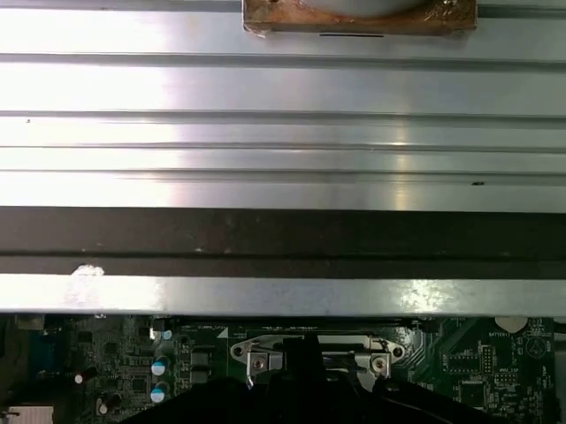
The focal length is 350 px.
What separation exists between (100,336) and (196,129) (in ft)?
0.47

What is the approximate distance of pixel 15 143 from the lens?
0.24 meters

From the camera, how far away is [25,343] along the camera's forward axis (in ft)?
0.62

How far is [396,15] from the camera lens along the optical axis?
232 mm

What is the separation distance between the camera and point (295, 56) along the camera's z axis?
0.24 metres

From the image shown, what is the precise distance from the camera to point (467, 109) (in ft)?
0.79

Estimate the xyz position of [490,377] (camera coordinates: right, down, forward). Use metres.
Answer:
(0.125, 0.097, 0.208)

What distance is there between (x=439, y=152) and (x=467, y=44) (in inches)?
3.03

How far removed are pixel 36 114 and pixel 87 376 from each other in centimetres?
17.7

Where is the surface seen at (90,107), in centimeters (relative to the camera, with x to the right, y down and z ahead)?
(-13.1, -7.4, 23.8)

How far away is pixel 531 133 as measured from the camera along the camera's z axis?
0.795 ft

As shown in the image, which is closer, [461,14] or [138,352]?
[138,352]

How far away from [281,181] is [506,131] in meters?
0.16

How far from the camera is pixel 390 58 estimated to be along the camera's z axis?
9.47 inches

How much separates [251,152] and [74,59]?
0.447 ft

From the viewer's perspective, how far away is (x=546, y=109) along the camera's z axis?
9.49 inches

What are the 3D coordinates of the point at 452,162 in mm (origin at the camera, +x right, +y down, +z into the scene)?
(120, -37, 244)

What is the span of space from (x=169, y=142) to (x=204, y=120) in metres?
0.03

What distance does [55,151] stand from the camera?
0.24m

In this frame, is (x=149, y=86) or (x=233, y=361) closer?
(x=233, y=361)

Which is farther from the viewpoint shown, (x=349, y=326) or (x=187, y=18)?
(x=187, y=18)
